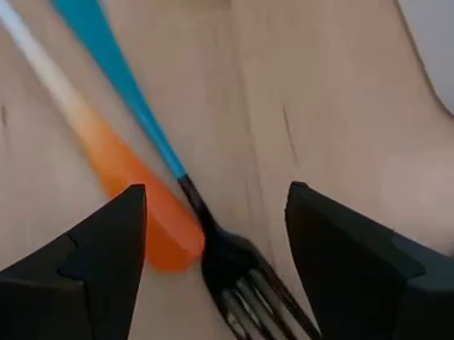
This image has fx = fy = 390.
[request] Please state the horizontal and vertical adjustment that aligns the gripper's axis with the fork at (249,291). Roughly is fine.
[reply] Move the gripper 0.01 metres to the right and 0.04 metres down.
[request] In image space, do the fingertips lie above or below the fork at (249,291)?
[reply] In the photo, the fingertips are above the fork at (249,291).
